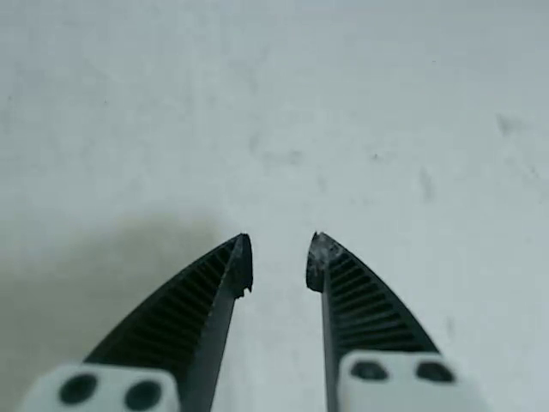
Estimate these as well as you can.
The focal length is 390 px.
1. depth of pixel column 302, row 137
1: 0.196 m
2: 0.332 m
1
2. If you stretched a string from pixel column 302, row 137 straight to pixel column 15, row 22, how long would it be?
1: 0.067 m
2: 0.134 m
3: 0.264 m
2
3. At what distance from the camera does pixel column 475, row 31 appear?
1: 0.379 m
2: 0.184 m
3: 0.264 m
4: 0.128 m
3
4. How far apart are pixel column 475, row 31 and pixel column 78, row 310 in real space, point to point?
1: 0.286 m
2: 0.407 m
1
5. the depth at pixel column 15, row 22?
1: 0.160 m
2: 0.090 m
1
